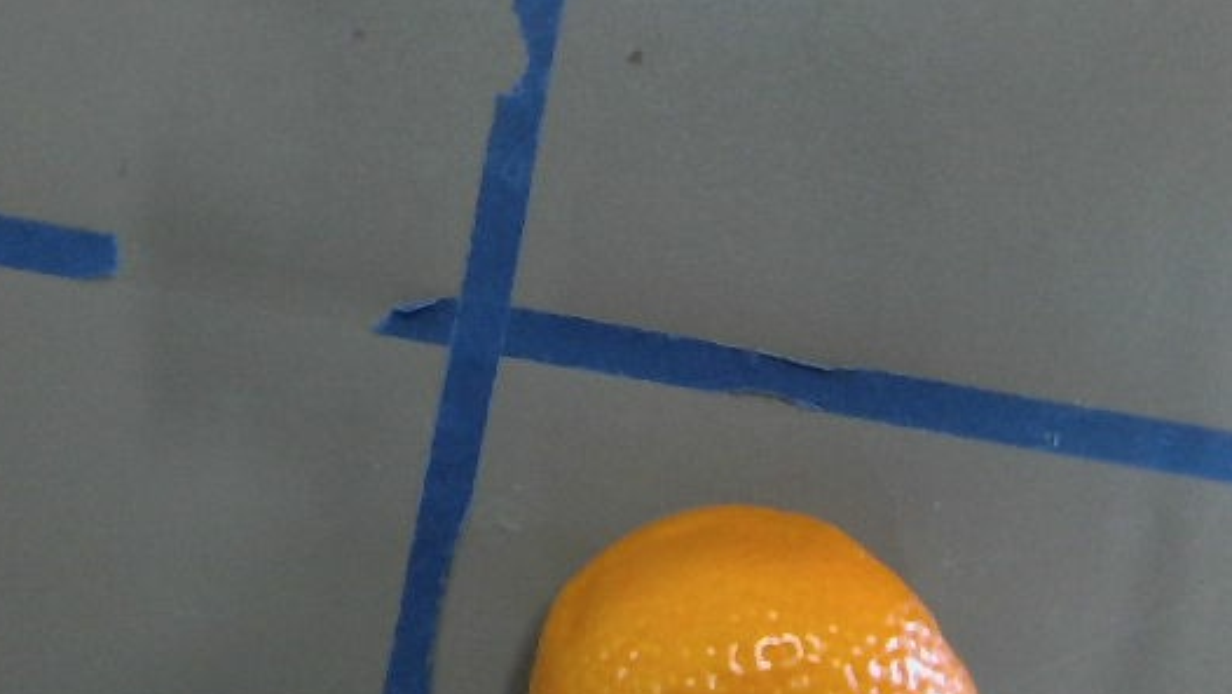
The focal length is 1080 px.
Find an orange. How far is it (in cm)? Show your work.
Pixel: (760, 652)
Edge pixels: (539, 644), (947, 644)
Size in pixels = 947 - 539 = 408 px
Physical size ≈ 6.6 cm
Distance from the camera = focal length * physical size / size in pixels = 1080 * 6.6 / 408 = 17.5 cm
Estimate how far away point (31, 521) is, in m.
0.212
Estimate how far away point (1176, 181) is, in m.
0.214
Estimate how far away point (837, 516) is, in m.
0.211
